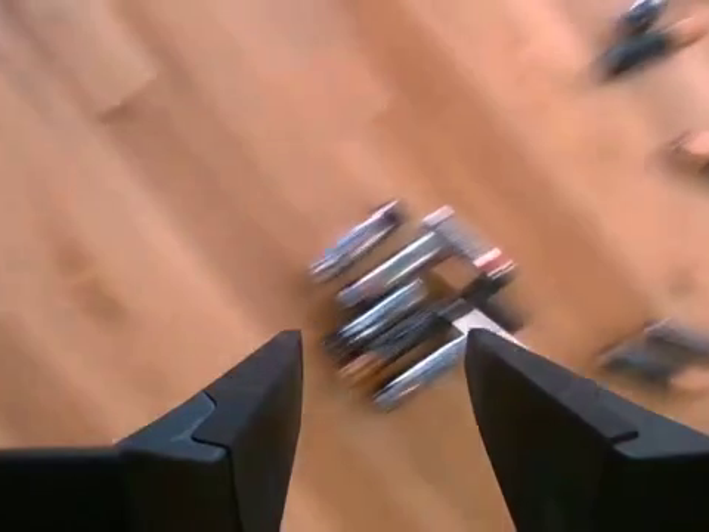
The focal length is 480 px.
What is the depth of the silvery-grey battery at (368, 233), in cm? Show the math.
True size ≈ 5.9 cm
Opposite edges: (312, 278), (402, 206)
Apparent size = √((402 - 312)² + (278 - 206)²) = 115 px
Depth = focal length · true size / apparent size = 480 · 5.9 / 115 = 24.6 cm
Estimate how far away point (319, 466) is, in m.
0.242
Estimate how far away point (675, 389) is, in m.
0.247
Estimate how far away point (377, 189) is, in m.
0.248
